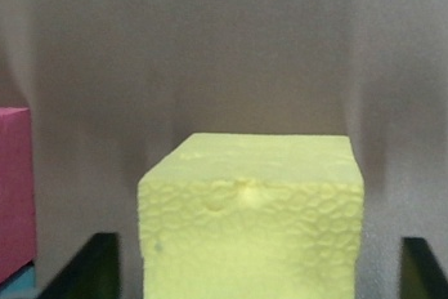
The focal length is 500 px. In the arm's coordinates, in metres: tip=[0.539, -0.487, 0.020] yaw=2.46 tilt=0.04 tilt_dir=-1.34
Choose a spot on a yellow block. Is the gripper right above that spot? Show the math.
Yellow block: pixel (252, 218)
Going straight down, the gripper lands at: (261, 265)
Error right in the image ≈ 0.002 m
Error up in the image ≈ 0.029 m
Image right, in the arm's axes = (cos(yaw), sin(yaw)) = (cos(2.46), sin(2.46)) = (-0.777, 0.630)
Image up, in the arm's axes = (-sin(yaw), cos(yaw)) = (-0.630, -0.777)
Move = error right · image right + error up · image up = 0.002 · (-0.777, 0.630) + 0.029 · (-0.630, -0.777) = (-0.020, -0.021) m
Target = tip + move = (0.539, -0.487) + (-0.020, -0.021) = (0.519, -0.508) m
Length of the move = √((-0.020)² + (-0.021)²) = 0.029 m
Lined up (within 0.02 m)? 0.029 ≥ 0.02, so no
